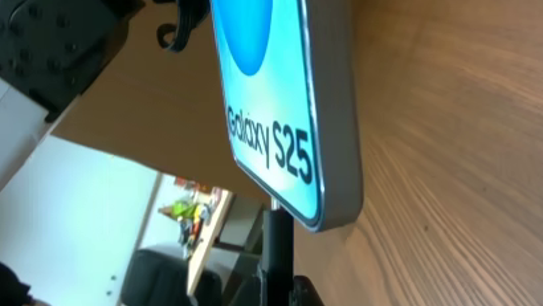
(1) Which is farther away in this picture, point [241, 241] or the charger at [280, 248]?
Solution: point [241, 241]
(2) Would you say point [138, 126] or point [204, 221] is farther from the camera?
Solution: point [204, 221]
(3) how much behind point [432, 237] is point [56, 276]
Answer in mm. Roughly is fine.
Solution: 2305
(4) Which is farther away in this picture, point [401, 239] or point [64, 17]?
Solution: point [401, 239]
